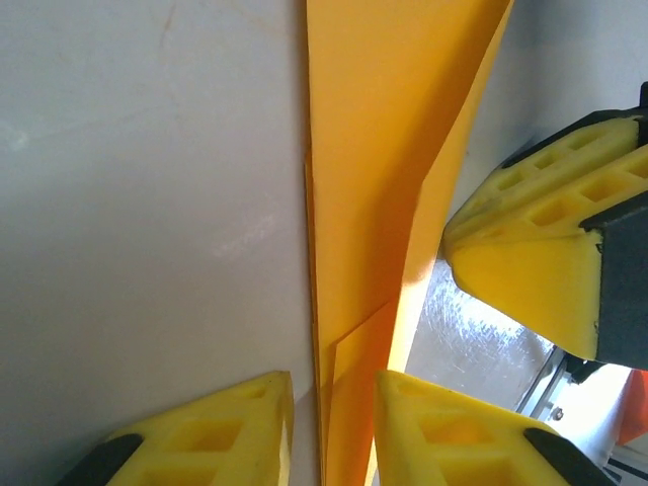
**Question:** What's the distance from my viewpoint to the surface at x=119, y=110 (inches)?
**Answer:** 2.2 inches

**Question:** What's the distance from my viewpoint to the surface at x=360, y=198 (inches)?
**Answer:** 3.7 inches

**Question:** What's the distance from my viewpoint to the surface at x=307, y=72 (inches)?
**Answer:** 3.0 inches

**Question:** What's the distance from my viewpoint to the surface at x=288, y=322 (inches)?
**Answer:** 3.5 inches

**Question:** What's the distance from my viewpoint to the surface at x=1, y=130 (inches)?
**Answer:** 1.9 inches

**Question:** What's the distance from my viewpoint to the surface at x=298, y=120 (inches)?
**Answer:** 3.1 inches

